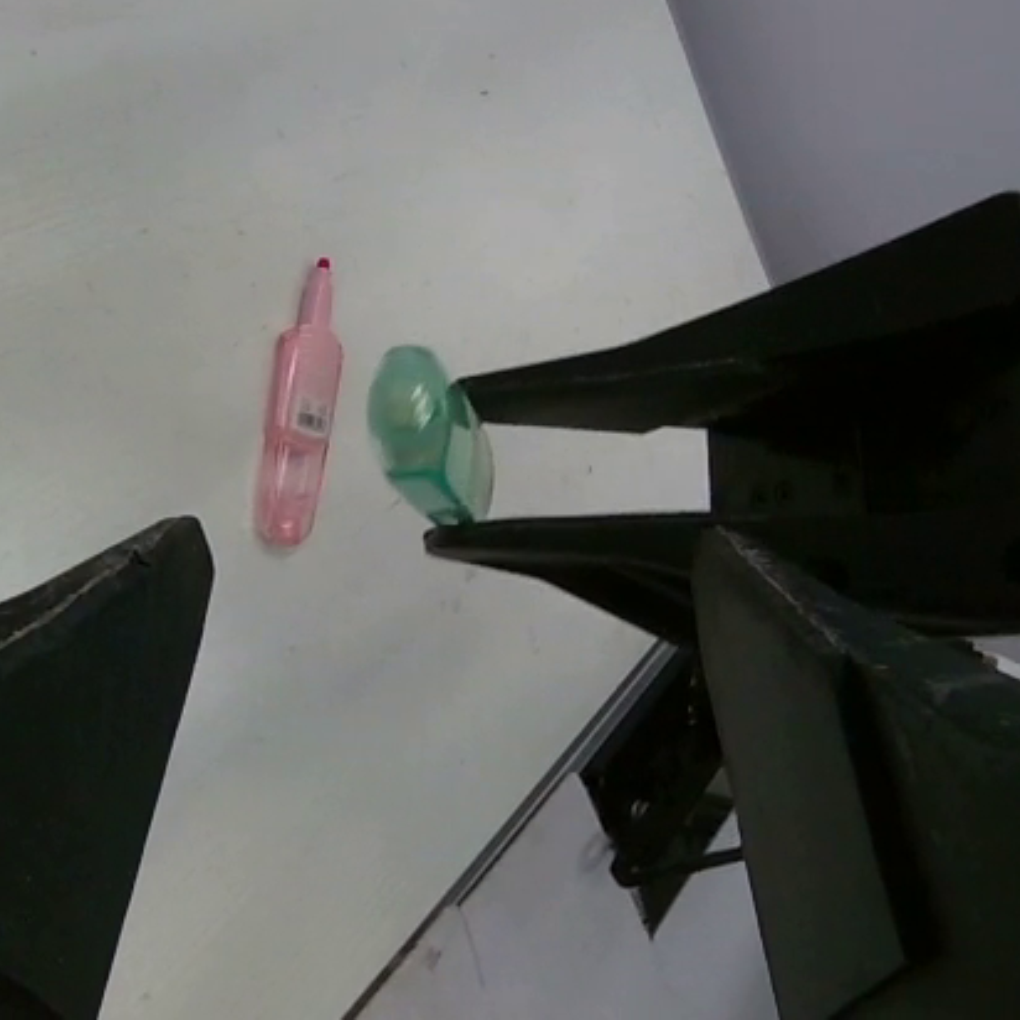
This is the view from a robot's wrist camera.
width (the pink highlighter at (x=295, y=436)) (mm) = 26
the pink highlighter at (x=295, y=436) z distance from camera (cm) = 37.4
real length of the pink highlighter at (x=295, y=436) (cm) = 11.9
